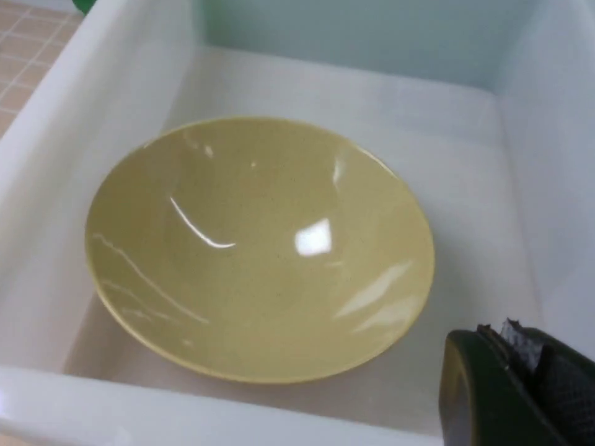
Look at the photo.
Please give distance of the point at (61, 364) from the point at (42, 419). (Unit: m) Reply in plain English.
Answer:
The distance of the point at (61, 364) from the point at (42, 419) is about 0.163 m.
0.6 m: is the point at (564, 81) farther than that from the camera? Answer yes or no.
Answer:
no
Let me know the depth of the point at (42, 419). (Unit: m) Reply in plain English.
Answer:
From the viewpoint of this photo, the point at (42, 419) is 0.217 m away.
